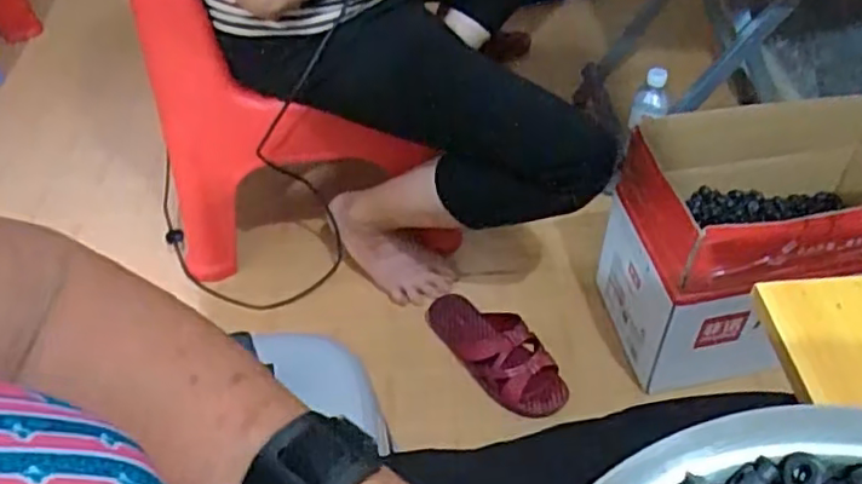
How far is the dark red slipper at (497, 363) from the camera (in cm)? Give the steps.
Opposite edges: (449, 294), (553, 414)
Actual span across the view ≈ 21.9 cm
Apparent span = √((553 − 449)² + (414 − 294)²) = 159 px
Focal length ≈ 710 px
Distance from the camera = focal length × actual span ÷ apparent span = 710 × 21.9 ÷ 159 = 97.8 cm
